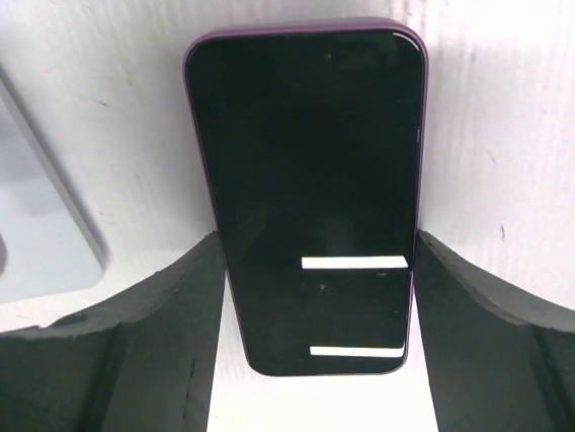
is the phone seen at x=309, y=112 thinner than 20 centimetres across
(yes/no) yes
